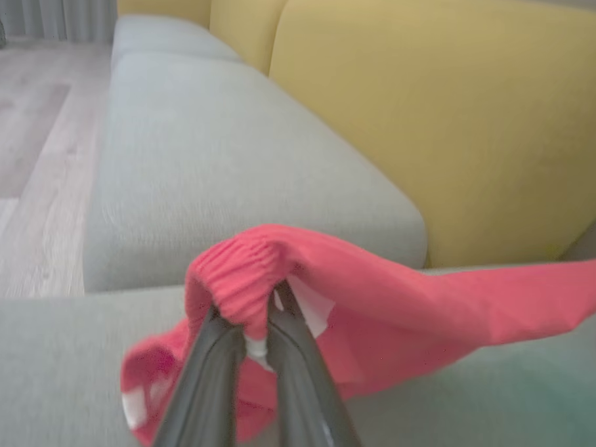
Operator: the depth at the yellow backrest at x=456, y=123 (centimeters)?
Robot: 61.0 centimeters.
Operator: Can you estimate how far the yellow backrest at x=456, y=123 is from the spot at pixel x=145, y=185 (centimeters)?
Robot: 53.5 centimeters.
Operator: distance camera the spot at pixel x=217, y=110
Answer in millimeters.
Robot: 714 millimeters.
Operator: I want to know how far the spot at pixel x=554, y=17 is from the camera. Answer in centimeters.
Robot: 52.7 centimeters.
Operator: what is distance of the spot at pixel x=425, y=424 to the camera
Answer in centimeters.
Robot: 22.5 centimeters.
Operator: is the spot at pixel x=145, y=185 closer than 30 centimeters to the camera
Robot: No.
